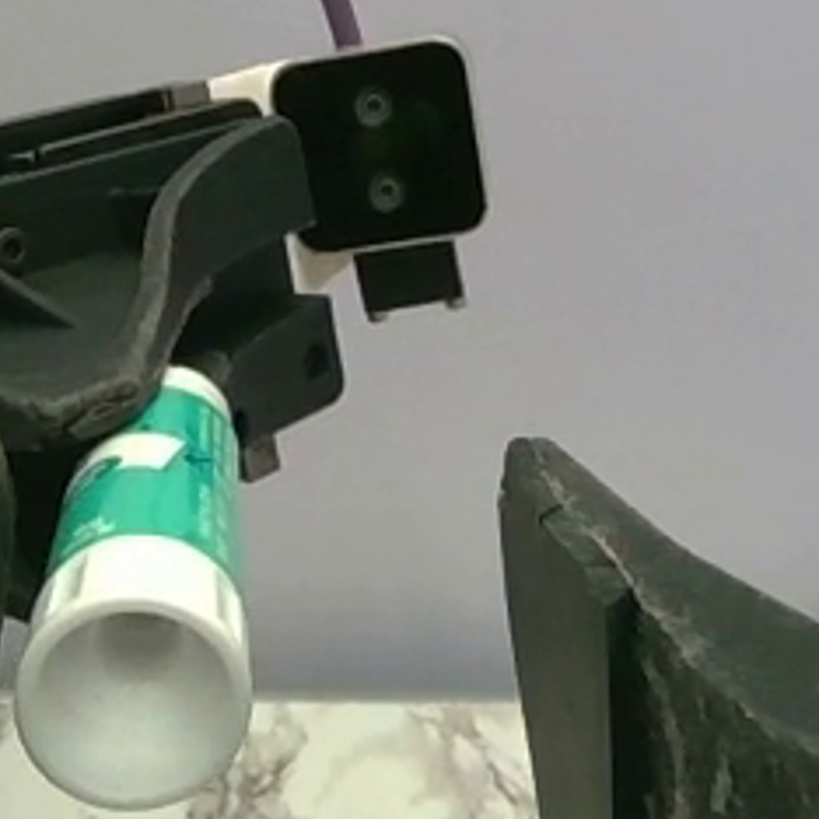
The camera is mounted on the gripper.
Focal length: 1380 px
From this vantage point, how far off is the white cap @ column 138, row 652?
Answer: 11.5 centimetres.
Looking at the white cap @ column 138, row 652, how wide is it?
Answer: 1.9 centimetres.
